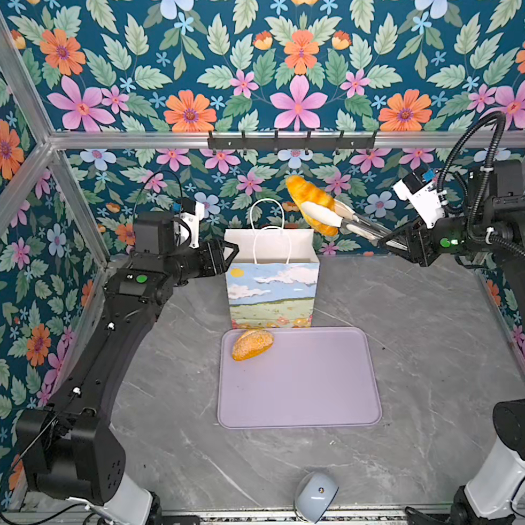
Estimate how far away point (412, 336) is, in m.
1.061
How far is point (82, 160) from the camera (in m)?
1.009
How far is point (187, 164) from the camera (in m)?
1.022
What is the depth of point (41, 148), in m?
0.935
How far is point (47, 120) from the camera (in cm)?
92.2
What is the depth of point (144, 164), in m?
1.016
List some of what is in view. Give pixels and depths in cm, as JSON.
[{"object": "lilac plastic tray", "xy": [324, 376], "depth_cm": 98.6}, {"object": "grey computer mouse", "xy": [314, 493], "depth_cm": 72.7}, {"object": "sugared oval bread", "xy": [249, 345], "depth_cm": 97.9}, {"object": "black hook rail", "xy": [276, 143], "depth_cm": 92.7}]
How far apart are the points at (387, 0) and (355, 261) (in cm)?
66.3
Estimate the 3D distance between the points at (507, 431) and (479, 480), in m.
0.169
